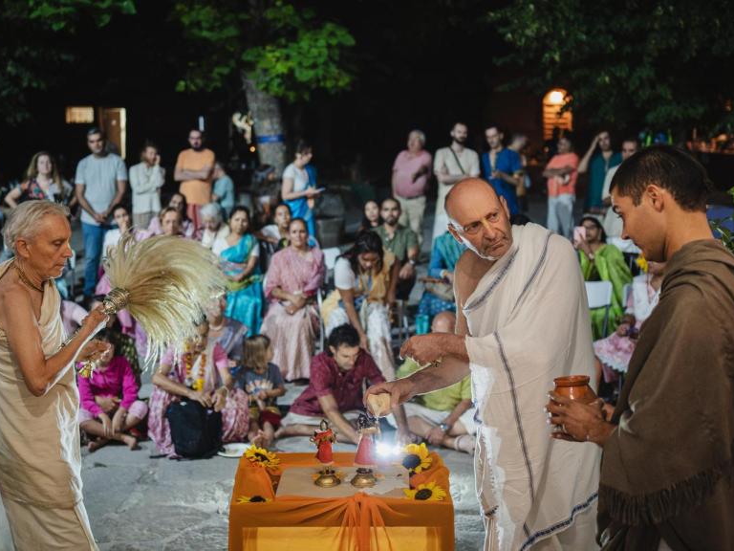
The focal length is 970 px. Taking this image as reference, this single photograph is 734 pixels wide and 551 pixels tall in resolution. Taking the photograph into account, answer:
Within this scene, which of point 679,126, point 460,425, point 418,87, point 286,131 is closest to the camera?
point 460,425

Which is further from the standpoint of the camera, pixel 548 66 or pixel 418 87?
pixel 418 87

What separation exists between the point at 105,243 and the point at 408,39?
12.5m

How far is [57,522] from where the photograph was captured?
13.9 feet

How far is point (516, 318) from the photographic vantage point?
394 cm

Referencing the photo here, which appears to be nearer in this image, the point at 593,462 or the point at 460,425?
the point at 593,462

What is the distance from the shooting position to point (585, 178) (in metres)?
27.0

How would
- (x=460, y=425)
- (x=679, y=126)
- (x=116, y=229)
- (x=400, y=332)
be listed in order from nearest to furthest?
(x=460, y=425), (x=400, y=332), (x=116, y=229), (x=679, y=126)

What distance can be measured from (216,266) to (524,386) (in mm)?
2255

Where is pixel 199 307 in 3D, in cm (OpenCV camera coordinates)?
(-89, 17, 512)

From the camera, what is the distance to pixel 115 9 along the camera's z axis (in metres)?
15.9

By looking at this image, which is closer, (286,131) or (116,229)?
(116,229)

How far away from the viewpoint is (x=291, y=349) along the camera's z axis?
8984 mm

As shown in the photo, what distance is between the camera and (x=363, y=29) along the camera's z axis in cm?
2067

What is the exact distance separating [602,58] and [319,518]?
41.8 ft

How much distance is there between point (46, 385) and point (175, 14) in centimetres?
1339

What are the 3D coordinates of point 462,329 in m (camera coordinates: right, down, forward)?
(0.43, 0.24, 4.36)

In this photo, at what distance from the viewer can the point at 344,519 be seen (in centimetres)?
407

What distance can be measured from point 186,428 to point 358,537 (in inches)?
128

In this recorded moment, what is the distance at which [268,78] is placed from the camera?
15949mm

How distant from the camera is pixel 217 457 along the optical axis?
710 centimetres

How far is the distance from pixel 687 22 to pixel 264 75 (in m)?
6.68

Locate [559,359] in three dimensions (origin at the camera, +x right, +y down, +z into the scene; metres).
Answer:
(0.78, 0.34, 3.96)
